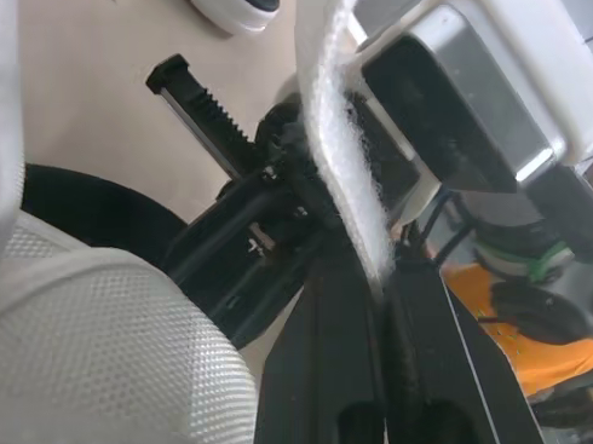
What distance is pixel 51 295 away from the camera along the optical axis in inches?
3.25

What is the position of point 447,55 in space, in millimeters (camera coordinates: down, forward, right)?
(-30, 86, 28)

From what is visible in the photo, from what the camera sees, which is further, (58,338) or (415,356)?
(58,338)

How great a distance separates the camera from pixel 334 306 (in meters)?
0.07

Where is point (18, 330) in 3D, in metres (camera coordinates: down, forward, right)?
(0.018, 0.081, -0.046)

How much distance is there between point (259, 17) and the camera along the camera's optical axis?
0.30 meters

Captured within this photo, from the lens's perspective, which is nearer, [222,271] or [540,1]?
[540,1]

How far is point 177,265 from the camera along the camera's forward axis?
0.12m

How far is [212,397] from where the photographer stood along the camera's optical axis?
0.09 meters

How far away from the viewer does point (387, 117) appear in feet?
0.35

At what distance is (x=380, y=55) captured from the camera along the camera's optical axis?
9.2 cm

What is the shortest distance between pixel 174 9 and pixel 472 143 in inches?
8.50

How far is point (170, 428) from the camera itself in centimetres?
8.4

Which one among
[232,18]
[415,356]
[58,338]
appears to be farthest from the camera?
[232,18]

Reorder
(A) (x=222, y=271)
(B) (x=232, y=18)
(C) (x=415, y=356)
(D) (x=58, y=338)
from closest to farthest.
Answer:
(C) (x=415, y=356) < (D) (x=58, y=338) < (A) (x=222, y=271) < (B) (x=232, y=18)

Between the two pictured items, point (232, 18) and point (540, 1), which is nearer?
point (540, 1)

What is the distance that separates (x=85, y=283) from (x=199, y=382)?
2.8 cm

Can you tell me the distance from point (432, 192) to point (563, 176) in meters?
0.04

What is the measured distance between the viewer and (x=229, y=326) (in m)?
0.12

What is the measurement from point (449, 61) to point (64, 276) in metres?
0.08

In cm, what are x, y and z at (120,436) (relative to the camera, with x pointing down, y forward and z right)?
(3.5, 7.9, -2.9)

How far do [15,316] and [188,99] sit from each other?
8.2cm

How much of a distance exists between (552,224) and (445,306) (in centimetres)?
5.4
